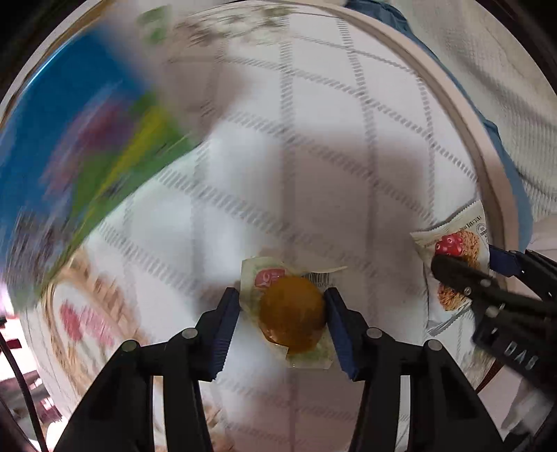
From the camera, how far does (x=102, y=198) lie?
0.107 m

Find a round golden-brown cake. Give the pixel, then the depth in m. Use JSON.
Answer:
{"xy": [292, 316], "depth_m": 0.101}

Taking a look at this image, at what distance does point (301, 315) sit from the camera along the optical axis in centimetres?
10.2

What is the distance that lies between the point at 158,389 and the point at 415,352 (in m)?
0.170

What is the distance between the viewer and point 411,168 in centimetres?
11.2

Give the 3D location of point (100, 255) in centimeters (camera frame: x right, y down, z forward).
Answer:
(-13.3, 1.5, 11.7)

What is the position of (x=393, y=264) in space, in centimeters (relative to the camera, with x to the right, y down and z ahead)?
(6.5, 1.7, 11.1)

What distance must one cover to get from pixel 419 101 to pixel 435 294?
140 millimetres

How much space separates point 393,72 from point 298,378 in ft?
0.752

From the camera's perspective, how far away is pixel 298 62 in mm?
119

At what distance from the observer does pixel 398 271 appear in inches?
4.37

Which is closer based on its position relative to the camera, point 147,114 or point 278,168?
point 147,114

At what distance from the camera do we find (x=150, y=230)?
0.380 feet

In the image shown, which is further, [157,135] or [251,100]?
[251,100]

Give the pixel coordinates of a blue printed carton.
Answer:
(69,138)

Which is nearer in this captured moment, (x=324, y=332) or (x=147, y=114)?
(x=147, y=114)

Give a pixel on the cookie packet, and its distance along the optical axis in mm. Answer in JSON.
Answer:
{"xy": [456, 240], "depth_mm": 106}

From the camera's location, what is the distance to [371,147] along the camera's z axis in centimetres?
11.4

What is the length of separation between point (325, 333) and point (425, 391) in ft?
0.218

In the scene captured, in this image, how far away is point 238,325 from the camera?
0.114m
